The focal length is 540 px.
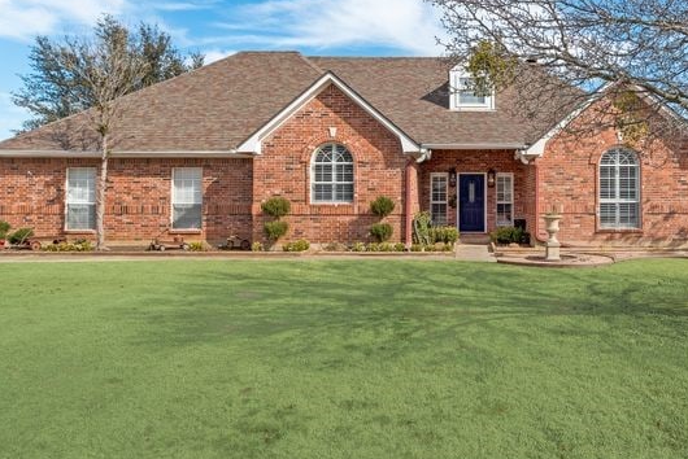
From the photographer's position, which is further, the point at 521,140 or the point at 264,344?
the point at 521,140

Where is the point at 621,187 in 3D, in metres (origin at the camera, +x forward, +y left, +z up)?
(16.00, -8.91, 1.34)

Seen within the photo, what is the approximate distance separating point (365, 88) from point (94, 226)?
10.1m

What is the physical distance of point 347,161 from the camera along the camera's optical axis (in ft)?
55.5

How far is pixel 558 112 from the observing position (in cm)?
752

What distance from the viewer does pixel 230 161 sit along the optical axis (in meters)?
18.1

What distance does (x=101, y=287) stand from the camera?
451 inches

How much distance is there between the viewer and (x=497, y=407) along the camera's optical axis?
4.73 meters

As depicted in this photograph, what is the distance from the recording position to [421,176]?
58.9ft

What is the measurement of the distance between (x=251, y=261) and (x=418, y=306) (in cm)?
700

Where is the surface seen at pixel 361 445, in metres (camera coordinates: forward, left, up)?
(4.31, -0.18, -1.62)

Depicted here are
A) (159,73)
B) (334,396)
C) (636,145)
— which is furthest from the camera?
(159,73)

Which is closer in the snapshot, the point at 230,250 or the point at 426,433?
the point at 426,433

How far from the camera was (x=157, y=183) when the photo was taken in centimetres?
1866

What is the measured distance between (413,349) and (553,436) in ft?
8.25

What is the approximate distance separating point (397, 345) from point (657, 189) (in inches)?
513

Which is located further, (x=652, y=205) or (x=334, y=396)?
(x=652, y=205)

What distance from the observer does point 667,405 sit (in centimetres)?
445

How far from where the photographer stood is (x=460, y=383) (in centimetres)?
535

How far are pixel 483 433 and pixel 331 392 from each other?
5.29ft

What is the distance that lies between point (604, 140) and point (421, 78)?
7.85 m

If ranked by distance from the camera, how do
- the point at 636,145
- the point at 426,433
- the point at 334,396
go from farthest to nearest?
the point at 636,145 > the point at 334,396 > the point at 426,433

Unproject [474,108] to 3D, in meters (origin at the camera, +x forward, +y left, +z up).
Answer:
(18.54, -4.69, 4.34)
